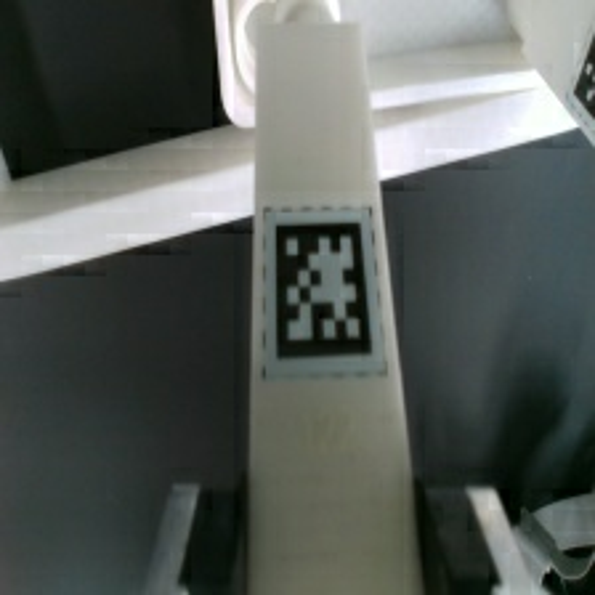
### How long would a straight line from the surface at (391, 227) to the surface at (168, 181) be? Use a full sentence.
The segment joining the surface at (391, 227) and the surface at (168, 181) has a length of 157 millimeters.

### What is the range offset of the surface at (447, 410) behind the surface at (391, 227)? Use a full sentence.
The depth of the surface at (447, 410) exceeds that of the surface at (391, 227) by 86 millimeters.

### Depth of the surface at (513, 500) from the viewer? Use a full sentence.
Along the camera's viewing axis, the surface at (513, 500) is 466 millimeters out.

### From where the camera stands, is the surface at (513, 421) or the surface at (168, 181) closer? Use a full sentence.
Measured from the camera, the closer of the surface at (513, 421) and the surface at (168, 181) is the surface at (168, 181).

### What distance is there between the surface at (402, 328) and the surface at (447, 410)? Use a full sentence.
Taking depth into account, the surface at (402, 328) and the surface at (447, 410) are 84 millimeters apart.

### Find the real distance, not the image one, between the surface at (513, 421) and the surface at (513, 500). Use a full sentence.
The 3D distance between the surface at (513, 421) and the surface at (513, 500) comes to 83 millimeters.

